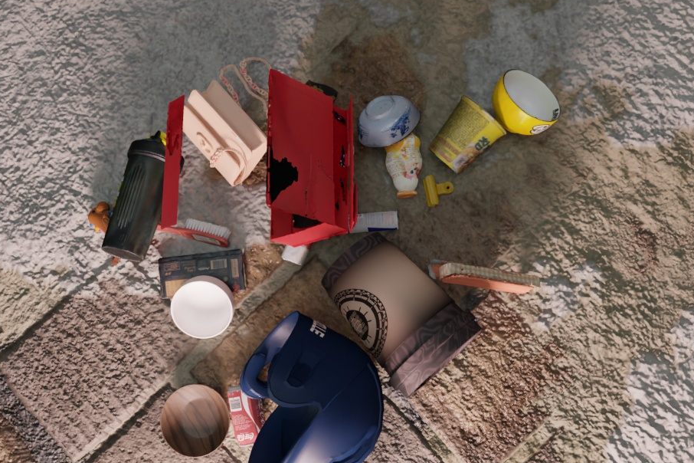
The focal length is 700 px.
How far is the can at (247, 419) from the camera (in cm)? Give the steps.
Edges: (239, 386), (249, 445)
Physical size ≈ 10.0 cm
Apparent size = √((249 - 239)² + (445 - 386)²) = 60 px
Distance = focal length × physical size / apparent size = 700 × 10.0 / 60 = 116.7 cm
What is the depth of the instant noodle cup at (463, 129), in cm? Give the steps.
Edges: (487, 112), (444, 163)
Physical size ≈ 11.3 cm
Apparent size = √((487 - 444)² + (163 - 112)²) = 67 px
Distance = focal length × physical size / apparent size = 700 × 11.3 / 67 = 118.1 cm
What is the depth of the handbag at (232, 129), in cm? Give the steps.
Edges: (241, 60), (234, 186)
Physical size ≈ 22.3 cm
Apparent size = √((241 - 234)² + (186 - 60)²) = 126 px
Distance = focal length × physical size / apparent size = 700 × 22.3 / 126 = 123.9 cm
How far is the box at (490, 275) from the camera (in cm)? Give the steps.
Edges: (428, 269), (539, 285)
Physical size ≈ 17.9 cm
Apparent size = √((539 - 428)² + (285 - 269)²) = 112 px
Distance = focal length × physical size / apparent size = 700 × 17.9 / 112 = 111.9 cm
